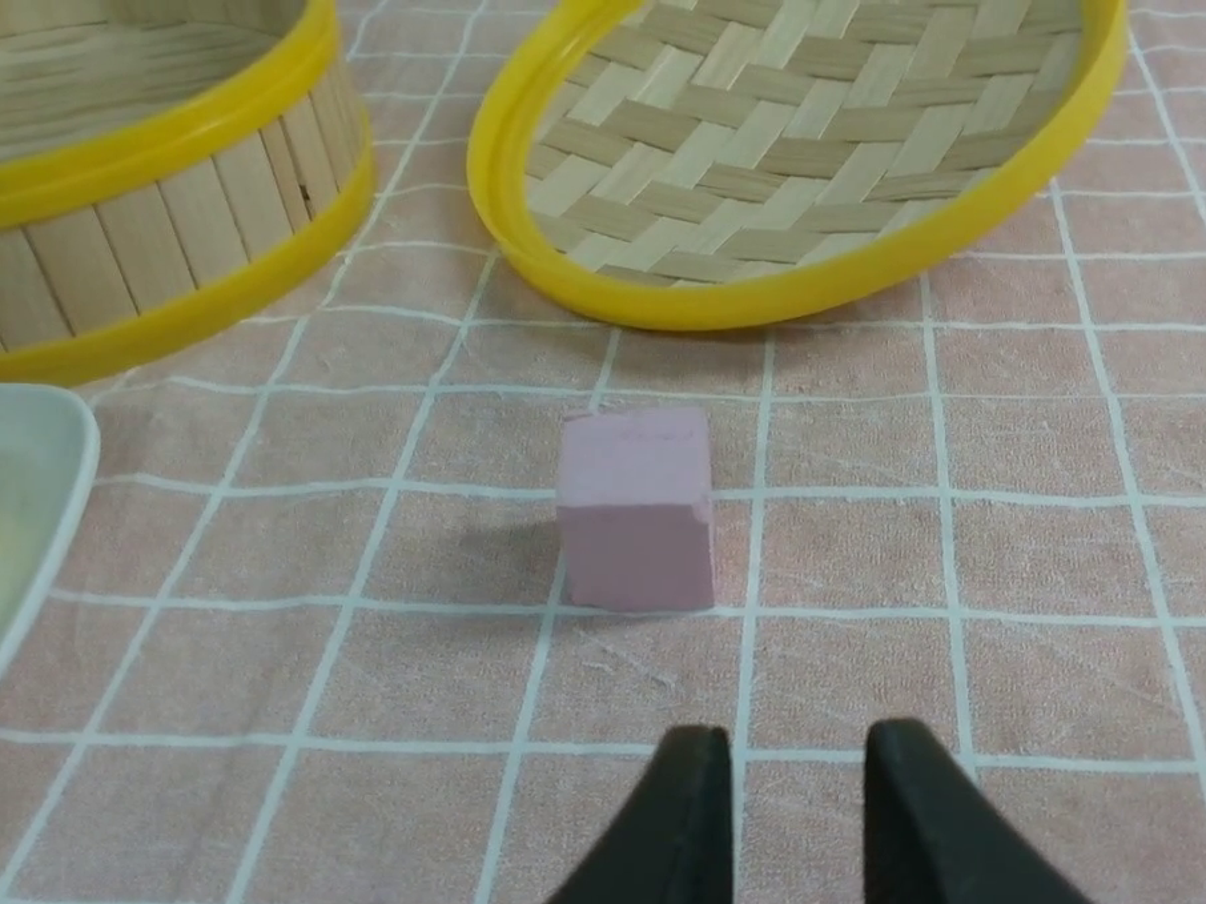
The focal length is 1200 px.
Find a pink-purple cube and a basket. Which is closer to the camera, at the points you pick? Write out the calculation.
Pink-purple cube: pixel (632, 454), depth ≈ 28.1 cm
Basket: pixel (746, 155), depth ≈ 42.7 cm
Depths: 28.1 < 42.7
Answer: pink-purple cube
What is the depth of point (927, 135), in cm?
39.9
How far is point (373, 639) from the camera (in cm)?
28.9
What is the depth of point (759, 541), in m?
0.309
